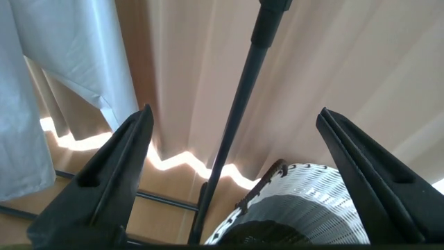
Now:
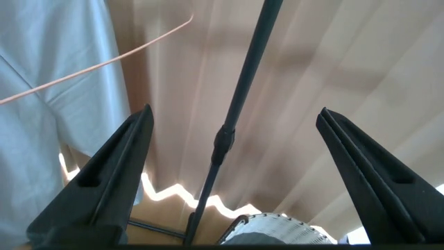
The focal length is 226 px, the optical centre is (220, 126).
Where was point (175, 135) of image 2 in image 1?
[184, 75]
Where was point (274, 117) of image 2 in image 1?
[317, 42]
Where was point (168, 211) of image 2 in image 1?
[176, 181]
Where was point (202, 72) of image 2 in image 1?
out of view
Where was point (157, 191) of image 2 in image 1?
[163, 159]
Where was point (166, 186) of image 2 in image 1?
[174, 154]
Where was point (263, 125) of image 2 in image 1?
[301, 55]
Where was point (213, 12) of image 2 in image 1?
out of view
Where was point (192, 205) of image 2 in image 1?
[204, 174]
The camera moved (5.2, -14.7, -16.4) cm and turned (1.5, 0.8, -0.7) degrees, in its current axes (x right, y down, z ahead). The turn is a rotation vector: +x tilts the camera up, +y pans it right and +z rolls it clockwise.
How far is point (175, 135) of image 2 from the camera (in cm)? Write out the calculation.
In image 1: (184, 75)
Lens distortion: small
Without the rotation = (184, 75) rotated by (-1.5, -0.8, 0.7) degrees = (182, 81)
Disparity in y = 81 − 135 = -54 px
Pixels from centre = 81 − 126 = -45 px
Depth = (focal length × move down − pixels from centre × move ahead) ÷ disparity = (226 × (-14.7) − (-45) × (-16.4)) ÷ (-54) = (-3322.2 − 738) ÷ (-54) = -4060.2 ÷ (-54) = 75.2 cm
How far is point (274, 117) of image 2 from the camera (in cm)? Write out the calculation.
In image 1: (317, 42)
Lens distortion: small
Without the rotation = (317, 42) rotated by (-1.5, -0.8, 0.7) degrees = (313, 50)
Disparity in y = 50 − 117 = -67 px
Pixels from centre = 50 − 126 = -76 px
Depth = (focal length × move down − pixels from centre × move ahead) ÷ disparity = (226 × (-14.7) − (-76) × (-16.4)) ÷ (-67) = (-3322.2 − 1246.4) ÷ (-67) = -4568.6 ÷ (-67) = 68.2 cm
